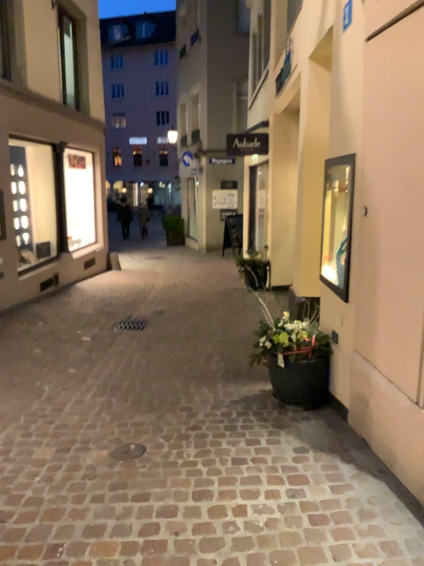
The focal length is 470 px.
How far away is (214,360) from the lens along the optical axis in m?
4.41

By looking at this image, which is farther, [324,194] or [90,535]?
[324,194]

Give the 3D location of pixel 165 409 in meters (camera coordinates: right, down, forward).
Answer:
(-0.32, 0.92, 3.30)

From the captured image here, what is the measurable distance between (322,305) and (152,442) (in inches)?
63.4

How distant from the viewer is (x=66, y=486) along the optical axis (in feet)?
7.79

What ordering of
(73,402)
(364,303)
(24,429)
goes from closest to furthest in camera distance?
(364,303) → (24,429) → (73,402)

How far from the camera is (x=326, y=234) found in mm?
3576

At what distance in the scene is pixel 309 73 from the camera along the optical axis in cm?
351

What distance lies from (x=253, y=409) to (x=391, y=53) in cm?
229

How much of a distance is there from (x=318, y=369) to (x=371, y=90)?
5.82ft

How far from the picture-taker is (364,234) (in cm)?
267

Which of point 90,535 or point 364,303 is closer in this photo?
point 90,535

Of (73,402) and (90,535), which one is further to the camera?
(73,402)

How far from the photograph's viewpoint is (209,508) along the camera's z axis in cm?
215

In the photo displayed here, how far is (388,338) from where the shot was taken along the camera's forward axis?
2.38 m

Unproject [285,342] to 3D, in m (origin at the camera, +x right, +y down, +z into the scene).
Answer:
(0.50, 0.44, 3.19)

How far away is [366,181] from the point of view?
2.60 m

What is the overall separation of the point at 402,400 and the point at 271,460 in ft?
2.53

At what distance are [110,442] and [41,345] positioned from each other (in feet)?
7.76

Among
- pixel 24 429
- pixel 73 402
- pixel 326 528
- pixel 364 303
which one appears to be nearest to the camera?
pixel 326 528

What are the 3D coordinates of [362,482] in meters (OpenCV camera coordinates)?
(0.73, 0.99, 2.29)

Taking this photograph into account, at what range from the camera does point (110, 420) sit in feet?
10.3

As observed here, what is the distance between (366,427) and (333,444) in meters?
0.21
